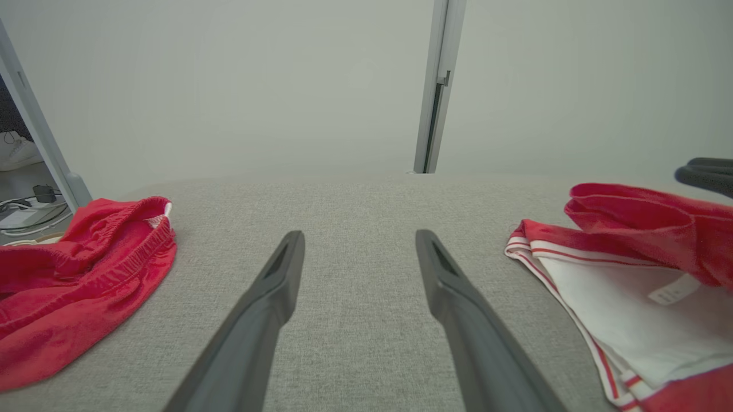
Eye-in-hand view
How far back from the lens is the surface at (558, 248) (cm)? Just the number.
24.3
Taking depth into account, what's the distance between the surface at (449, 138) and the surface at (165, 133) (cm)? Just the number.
73.9
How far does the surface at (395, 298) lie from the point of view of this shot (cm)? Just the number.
22.6
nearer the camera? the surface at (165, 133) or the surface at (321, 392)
surface at (321, 392)
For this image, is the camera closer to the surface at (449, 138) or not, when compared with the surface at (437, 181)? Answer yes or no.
No
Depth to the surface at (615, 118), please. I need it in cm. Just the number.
70.4
